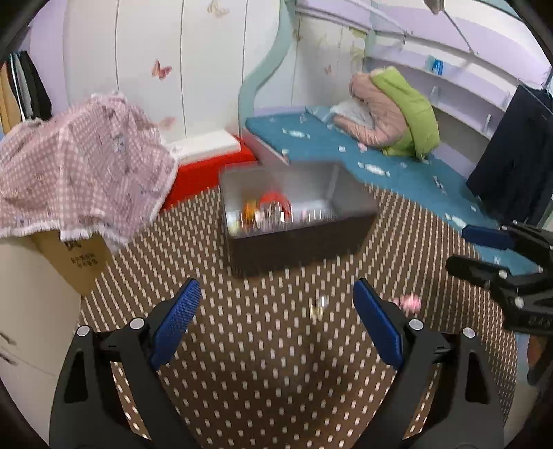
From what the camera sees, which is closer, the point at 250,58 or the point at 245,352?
the point at 245,352

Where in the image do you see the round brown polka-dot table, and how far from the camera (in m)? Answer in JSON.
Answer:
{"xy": [262, 362], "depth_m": 0.142}

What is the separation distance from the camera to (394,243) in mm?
238

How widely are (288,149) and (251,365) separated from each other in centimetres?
101.7

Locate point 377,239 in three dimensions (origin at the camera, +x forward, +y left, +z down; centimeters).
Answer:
(24.3, -12.6, 2.0)

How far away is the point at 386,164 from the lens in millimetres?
1012

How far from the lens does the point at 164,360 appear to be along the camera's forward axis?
0.201 feet

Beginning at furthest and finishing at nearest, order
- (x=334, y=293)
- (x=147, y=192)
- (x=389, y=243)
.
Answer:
(x=147, y=192) → (x=389, y=243) → (x=334, y=293)

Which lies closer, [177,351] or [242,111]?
[177,351]

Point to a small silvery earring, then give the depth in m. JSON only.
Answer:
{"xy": [318, 308], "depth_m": 0.175}

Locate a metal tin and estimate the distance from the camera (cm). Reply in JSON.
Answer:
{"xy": [298, 241], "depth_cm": 17.5}

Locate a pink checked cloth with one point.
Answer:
(80, 179)

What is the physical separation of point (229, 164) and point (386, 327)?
118.3cm

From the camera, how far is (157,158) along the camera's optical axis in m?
0.92

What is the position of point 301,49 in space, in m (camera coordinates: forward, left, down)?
(1.126, -0.180, -1.239)

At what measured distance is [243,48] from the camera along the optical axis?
979mm

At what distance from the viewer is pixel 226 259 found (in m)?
0.21

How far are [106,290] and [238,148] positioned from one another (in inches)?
43.50

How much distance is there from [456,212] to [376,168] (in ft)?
1.58

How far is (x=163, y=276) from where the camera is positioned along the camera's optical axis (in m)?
0.19

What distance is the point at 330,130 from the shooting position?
4.209 feet
